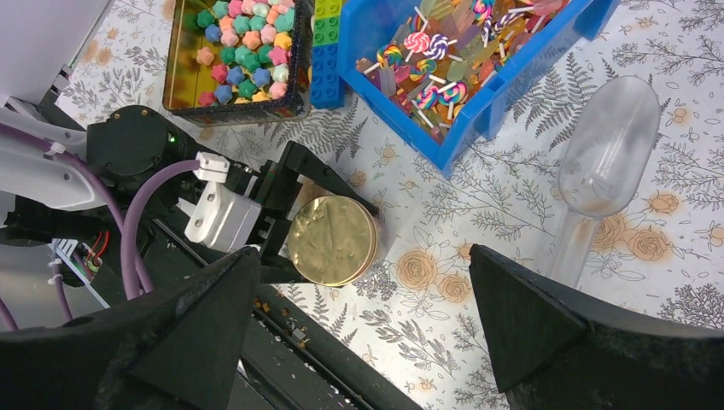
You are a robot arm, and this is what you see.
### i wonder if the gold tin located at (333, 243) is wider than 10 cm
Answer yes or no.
No

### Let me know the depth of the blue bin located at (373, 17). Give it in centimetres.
33.7 cm

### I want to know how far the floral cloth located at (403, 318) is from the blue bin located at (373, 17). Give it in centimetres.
29.0 cm

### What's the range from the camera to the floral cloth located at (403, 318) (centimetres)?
37.4 cm

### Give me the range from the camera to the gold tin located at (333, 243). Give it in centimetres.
33.7 cm

